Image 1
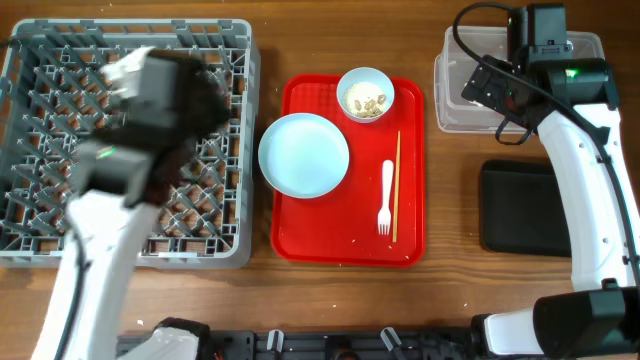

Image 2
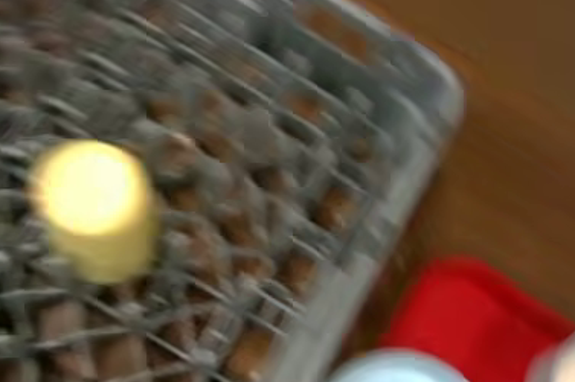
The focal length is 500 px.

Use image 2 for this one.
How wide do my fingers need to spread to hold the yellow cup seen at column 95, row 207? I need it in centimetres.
~6.7 centimetres

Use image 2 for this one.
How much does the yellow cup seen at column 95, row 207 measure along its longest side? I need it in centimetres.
~10.0 centimetres

